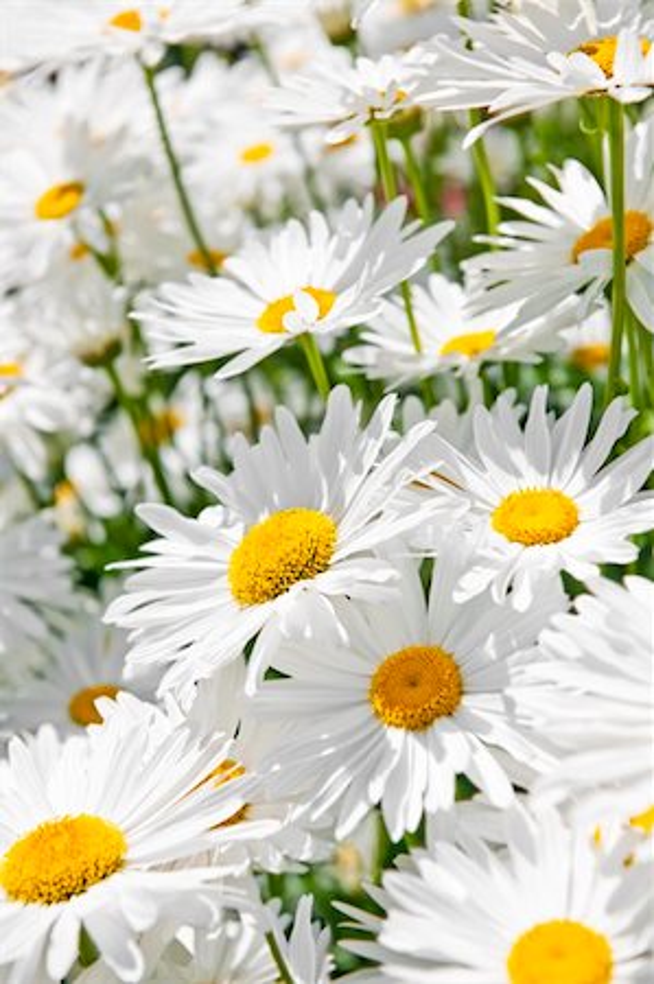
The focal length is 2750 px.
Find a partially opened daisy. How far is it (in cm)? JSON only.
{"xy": [272, 543], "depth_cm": 57.3}
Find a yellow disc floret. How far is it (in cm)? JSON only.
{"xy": [281, 554], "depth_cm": 56.7}
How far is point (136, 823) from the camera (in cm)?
54.9
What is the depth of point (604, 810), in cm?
46.3
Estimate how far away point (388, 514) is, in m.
0.56
